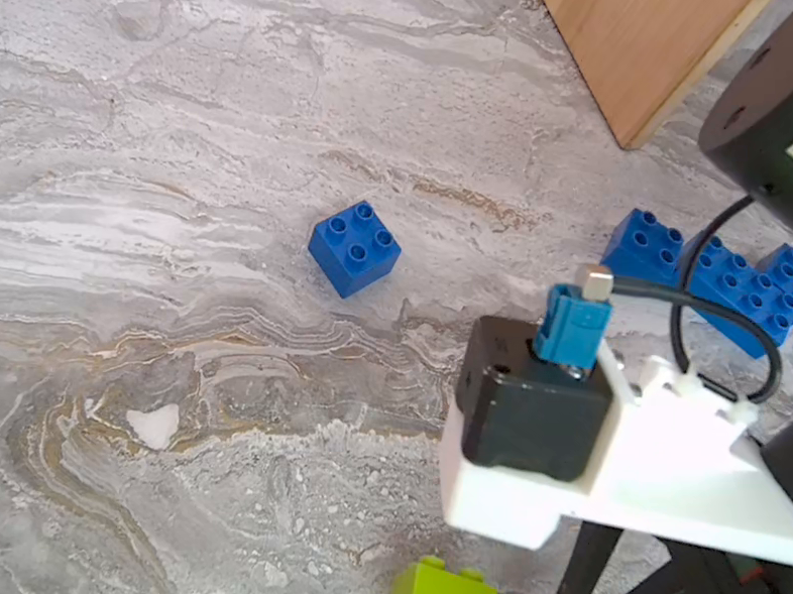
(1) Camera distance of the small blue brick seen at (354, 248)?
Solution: From where the picture was taken, the small blue brick seen at (354, 248) is about 32.0 cm away.
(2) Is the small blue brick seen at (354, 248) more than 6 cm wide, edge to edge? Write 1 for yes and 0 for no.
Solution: 0
